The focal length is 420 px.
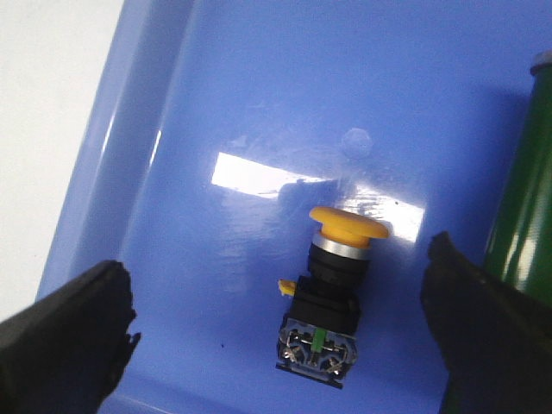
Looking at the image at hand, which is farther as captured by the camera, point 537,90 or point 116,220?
point 116,220

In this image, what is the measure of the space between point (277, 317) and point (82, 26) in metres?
0.199

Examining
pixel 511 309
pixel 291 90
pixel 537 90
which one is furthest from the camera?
pixel 291 90

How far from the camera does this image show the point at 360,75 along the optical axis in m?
0.227

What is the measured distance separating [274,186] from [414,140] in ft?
0.255

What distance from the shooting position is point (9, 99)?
0.821 ft

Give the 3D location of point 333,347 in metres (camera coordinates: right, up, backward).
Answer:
(0.026, -0.075, -0.199)

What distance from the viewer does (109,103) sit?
0.692 ft

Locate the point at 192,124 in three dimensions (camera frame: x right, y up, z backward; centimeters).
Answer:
(-4.7, 3.5, -23.7)

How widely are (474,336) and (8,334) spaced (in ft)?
0.293

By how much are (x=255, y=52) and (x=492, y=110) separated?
0.128m

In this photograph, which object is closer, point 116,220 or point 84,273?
point 84,273

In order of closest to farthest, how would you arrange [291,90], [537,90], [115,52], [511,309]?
[511,309], [537,90], [115,52], [291,90]

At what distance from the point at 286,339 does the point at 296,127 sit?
0.109m

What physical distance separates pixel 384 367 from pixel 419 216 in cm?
8.1

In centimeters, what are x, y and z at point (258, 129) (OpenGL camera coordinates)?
(-1.0, 3.2, -23.3)

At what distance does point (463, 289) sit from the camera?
97mm

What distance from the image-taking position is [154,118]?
234mm

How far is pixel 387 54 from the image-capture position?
0.741ft

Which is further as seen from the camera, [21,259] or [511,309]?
[21,259]

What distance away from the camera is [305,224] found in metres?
0.229

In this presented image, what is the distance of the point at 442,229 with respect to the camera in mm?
220

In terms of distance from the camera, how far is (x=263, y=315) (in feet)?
0.753
